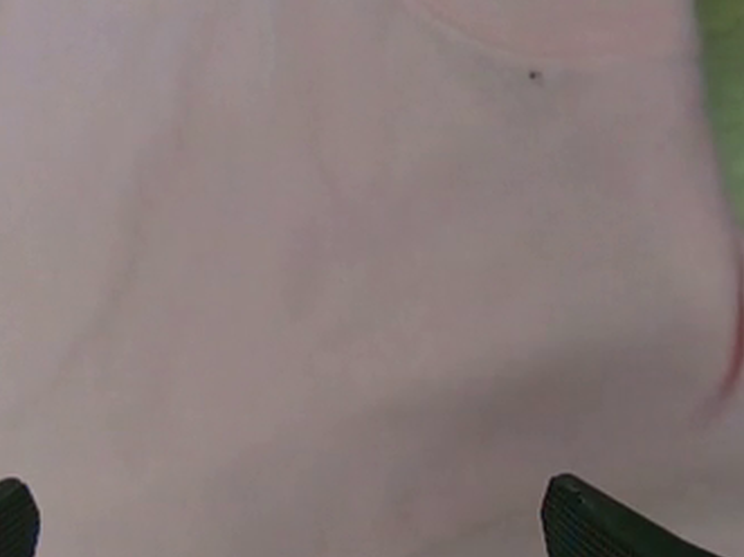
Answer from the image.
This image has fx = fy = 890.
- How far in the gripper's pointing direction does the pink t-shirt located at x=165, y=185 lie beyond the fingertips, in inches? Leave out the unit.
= 4.9
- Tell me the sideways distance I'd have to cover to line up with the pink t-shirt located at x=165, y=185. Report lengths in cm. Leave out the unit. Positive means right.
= -3.7
